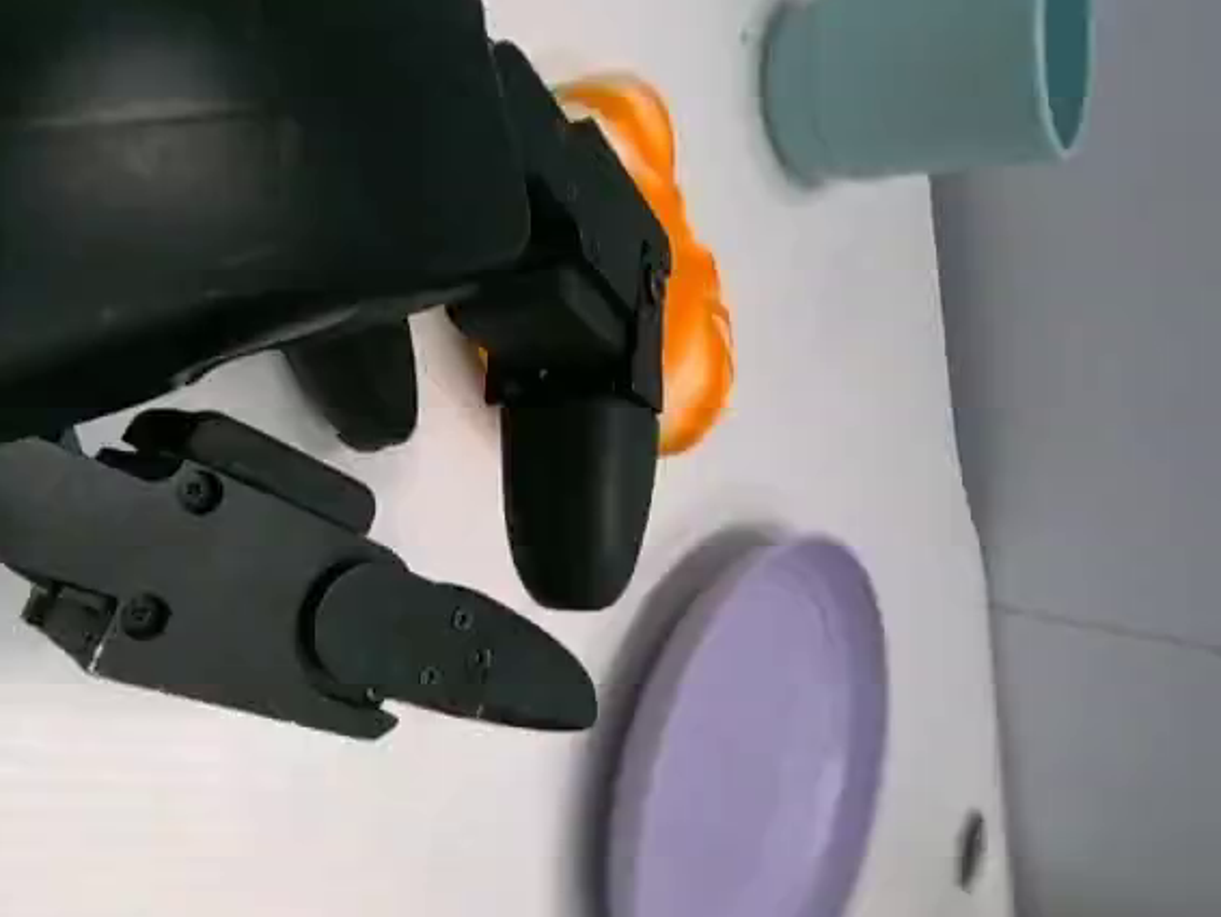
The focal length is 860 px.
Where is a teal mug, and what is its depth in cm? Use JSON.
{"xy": [930, 63], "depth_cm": 26.6}
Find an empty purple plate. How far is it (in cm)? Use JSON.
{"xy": [747, 779], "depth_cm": 34.1}
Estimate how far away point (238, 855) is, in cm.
18.3
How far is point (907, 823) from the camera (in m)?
0.487
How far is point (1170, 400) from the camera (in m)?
0.439
